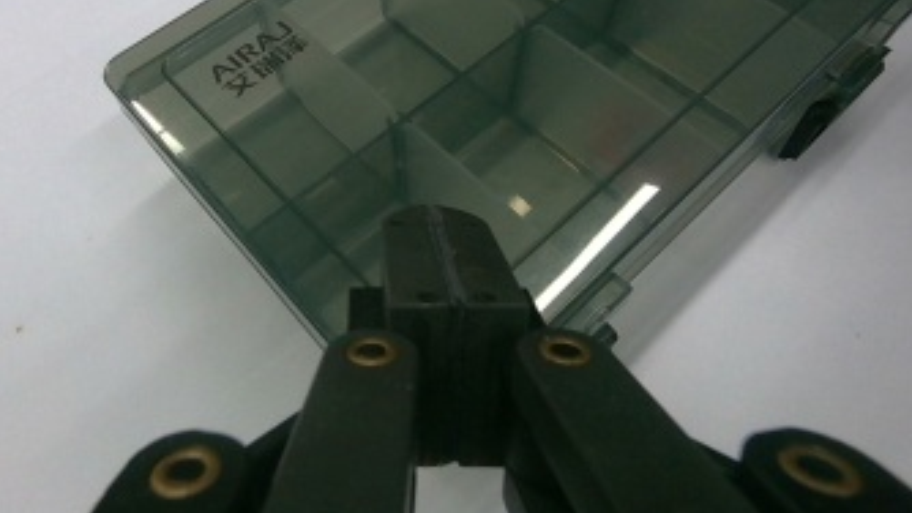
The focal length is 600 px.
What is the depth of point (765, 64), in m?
0.148
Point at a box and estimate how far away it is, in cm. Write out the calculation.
Location: (514, 64)
Endpoints: (129, 115), (836, 115)
Size in pixels = 836 - 129 = 707 px
Actual size: about 19.6 cm
Distance from the camera = focal length * actual size / size in pixels = 600 * 19.6 / 707 = 16.6 cm
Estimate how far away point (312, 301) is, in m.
0.133
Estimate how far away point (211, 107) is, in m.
0.164
